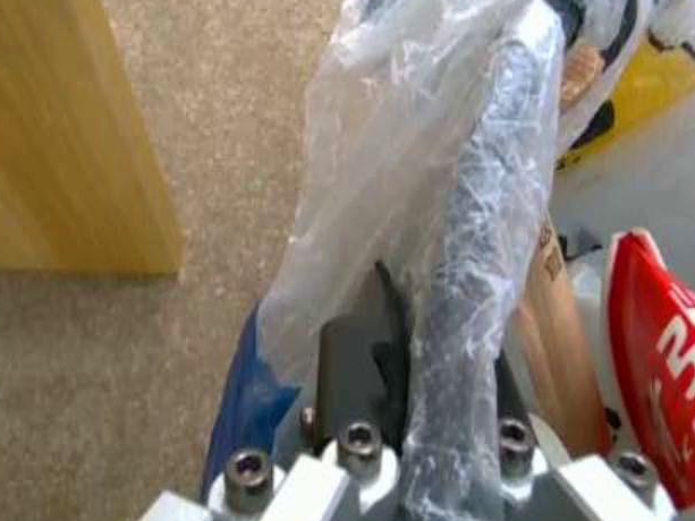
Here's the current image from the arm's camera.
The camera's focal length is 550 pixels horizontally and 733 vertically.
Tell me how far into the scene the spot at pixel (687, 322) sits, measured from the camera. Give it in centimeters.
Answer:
That's 11.4 centimeters.
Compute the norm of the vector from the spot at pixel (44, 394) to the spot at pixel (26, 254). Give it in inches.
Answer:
Best guess: 3.1 inches.
